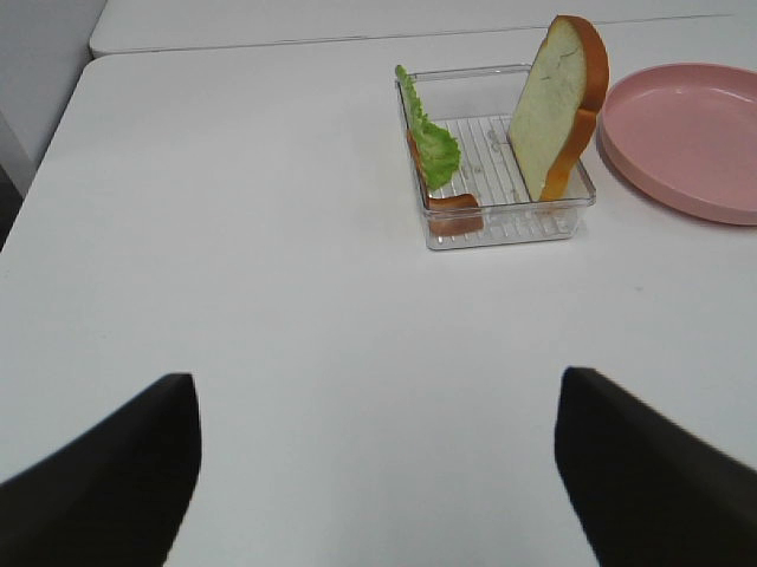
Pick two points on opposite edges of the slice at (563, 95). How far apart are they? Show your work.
Physical span ~ 13.8 cm
Edge pixels: (528, 189), (591, 24)
Span in the image = sqrt((591 - 528)**2 + (189 - 24)**2) = 177 px
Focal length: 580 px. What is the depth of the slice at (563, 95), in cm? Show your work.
Distance = focal length * physical span / span in the image = 580 * 13.8 / 177 = 45.2 cm
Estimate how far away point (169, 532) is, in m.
0.10
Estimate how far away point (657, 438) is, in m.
0.09
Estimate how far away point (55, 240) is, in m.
0.49
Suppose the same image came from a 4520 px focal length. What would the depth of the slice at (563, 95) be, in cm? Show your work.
Distance = focal length * physical span / span in the image = 4520 * 13.8 / 177 = 352.4 cm
